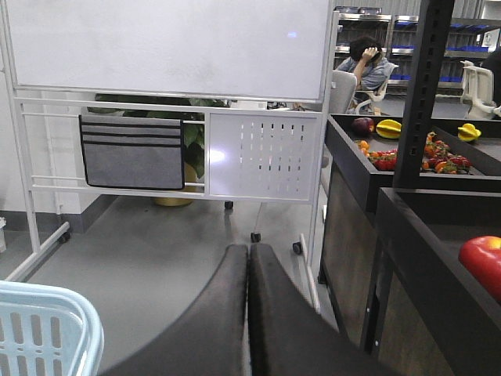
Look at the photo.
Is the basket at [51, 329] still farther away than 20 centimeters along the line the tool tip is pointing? no
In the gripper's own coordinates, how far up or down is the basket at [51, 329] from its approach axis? 16.6 centimeters down in the tool frame.
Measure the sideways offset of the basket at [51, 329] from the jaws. Something like 16.3 centimeters left.
